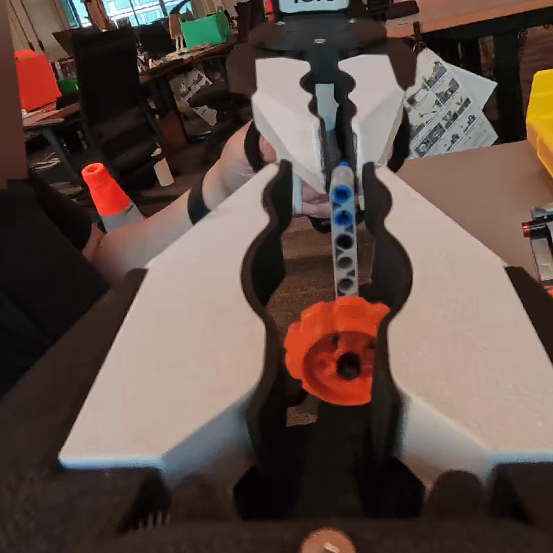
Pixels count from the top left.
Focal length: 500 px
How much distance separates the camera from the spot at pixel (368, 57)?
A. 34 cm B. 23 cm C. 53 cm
B. 23 cm
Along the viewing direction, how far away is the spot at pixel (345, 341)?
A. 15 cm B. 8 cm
A. 15 cm
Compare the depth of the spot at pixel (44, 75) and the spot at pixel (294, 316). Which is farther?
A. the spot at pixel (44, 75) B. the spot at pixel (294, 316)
A. the spot at pixel (44, 75)
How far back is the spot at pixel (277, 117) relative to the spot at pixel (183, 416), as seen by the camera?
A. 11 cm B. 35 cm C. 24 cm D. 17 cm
A. 11 cm
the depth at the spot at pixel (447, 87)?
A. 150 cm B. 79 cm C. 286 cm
A. 150 cm
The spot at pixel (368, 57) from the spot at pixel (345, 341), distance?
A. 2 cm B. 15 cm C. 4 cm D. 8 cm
B. 15 cm
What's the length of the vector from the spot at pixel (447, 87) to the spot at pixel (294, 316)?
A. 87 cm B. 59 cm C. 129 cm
A. 87 cm
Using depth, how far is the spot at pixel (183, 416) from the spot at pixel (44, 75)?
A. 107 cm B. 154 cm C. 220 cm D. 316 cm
D. 316 cm
